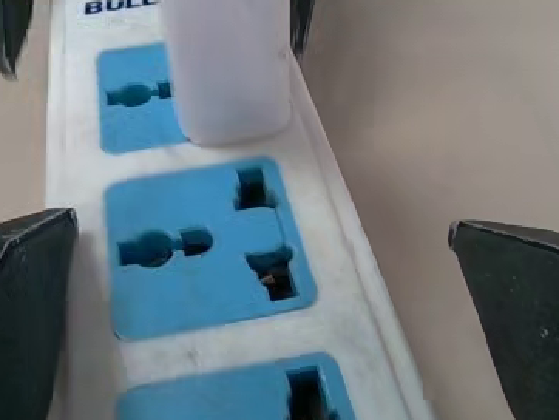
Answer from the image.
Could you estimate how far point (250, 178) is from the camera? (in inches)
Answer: 4.5 inches
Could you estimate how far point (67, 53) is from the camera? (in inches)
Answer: 5.3 inches
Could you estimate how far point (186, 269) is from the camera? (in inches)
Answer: 3.9 inches
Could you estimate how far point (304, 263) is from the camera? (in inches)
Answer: 4.0 inches
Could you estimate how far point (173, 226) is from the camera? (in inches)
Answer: 4.1 inches
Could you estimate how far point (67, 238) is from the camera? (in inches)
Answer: 3.8 inches
